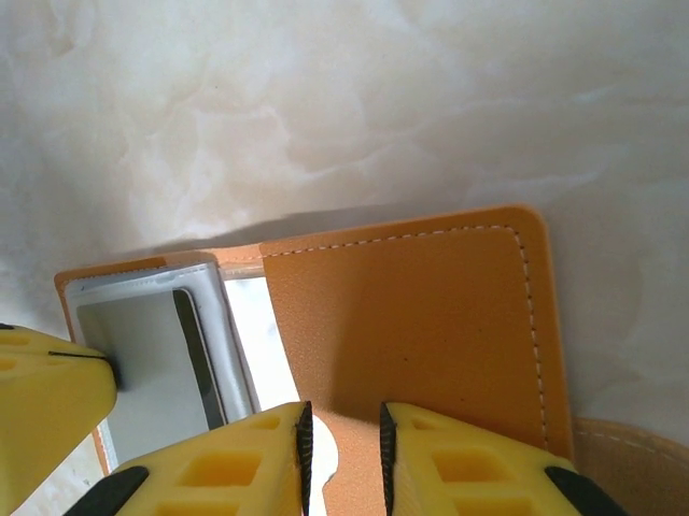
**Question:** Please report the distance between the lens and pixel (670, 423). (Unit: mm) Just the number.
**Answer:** 70

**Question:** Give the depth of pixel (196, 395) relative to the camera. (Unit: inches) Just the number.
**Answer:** 4.5

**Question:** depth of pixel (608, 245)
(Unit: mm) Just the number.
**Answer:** 68

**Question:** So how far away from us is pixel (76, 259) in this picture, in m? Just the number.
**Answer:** 0.147

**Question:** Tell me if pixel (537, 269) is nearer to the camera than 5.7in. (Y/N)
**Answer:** Y

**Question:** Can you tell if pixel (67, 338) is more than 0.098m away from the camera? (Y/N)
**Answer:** Y

